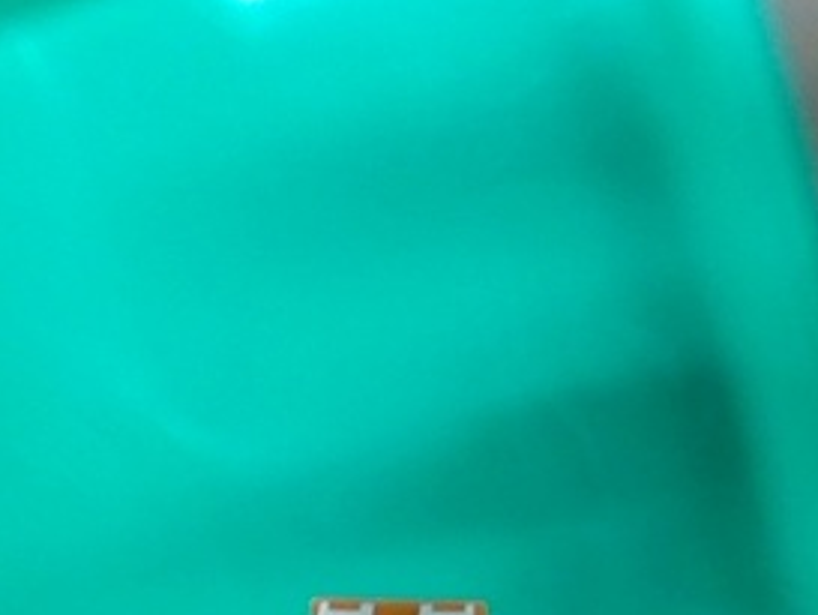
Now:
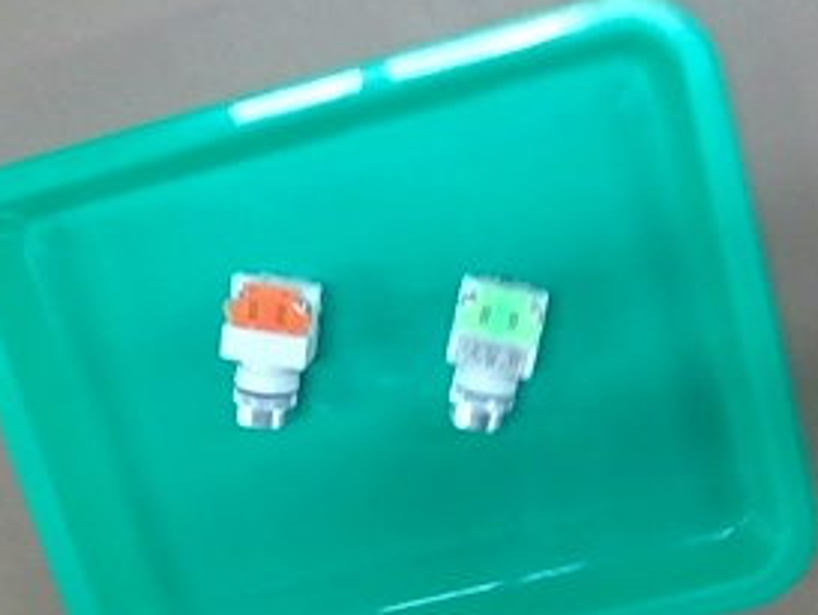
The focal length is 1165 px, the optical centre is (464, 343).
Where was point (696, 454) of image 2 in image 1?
[720, 542]
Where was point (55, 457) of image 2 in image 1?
out of view
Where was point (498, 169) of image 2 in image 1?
[329, 59]
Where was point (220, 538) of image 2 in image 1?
out of view
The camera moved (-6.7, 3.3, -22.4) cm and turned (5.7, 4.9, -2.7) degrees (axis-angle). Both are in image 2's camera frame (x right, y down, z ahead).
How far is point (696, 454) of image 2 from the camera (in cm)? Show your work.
In image 1: (720, 542)
Lens distortion: small
Without the rotation = (720, 542) rotated by (-5.7, -4.9, 2.7) degrees = (609, 670)
Shift in y = 670 - 454 = 216 px
Pixels from centre = 670 - 343 = 327 px
Depth = (focal length * move down - pixels from centre * move ahead) / shift = (1165 * 3.3 - 327 * (-22.4)) / 216 = (3844.5 - (-7324.8)) / 216 = 11169.3 / 216 = 51.7 cm
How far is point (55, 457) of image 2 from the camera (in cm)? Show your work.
In image 1: out of view, so can't triangulate
Depth by eye ~ 51.1 cm
